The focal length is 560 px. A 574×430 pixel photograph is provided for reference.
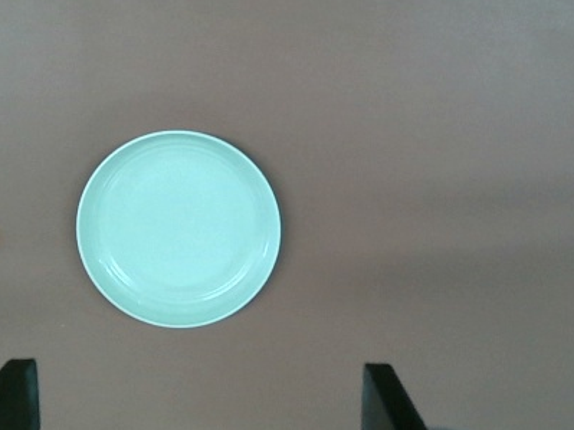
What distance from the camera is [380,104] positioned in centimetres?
55.1

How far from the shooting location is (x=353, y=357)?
24.07 inches

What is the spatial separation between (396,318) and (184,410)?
0.25 m

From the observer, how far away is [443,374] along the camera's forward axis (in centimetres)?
62.5

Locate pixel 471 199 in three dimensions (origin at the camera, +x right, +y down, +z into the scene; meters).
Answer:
(0.186, -0.017, 0.583)

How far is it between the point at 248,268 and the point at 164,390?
0.17 metres

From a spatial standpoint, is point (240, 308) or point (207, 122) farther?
point (240, 308)

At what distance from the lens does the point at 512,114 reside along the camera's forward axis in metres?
0.57

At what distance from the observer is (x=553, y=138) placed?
0.58 metres

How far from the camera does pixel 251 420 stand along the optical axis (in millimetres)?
619

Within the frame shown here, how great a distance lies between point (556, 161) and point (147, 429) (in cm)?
51.3

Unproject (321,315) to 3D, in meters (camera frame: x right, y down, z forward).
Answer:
(0.035, 0.105, 0.598)

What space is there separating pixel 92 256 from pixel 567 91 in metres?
0.50

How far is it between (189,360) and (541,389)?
0.38m

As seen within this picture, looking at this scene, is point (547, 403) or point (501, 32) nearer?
point (501, 32)

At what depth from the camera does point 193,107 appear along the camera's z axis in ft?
1.75

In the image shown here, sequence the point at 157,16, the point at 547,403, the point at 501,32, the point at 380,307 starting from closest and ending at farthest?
the point at 157,16 < the point at 501,32 < the point at 380,307 < the point at 547,403

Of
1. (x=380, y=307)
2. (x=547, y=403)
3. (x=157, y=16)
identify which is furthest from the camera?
(x=547, y=403)

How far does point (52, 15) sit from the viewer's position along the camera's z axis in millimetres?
501

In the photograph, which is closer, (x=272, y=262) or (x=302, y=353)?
(x=272, y=262)

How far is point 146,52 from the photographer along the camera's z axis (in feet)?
1.70

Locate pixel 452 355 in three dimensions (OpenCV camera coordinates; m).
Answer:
(0.175, 0.149, 0.621)

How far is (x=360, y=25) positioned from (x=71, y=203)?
335 mm
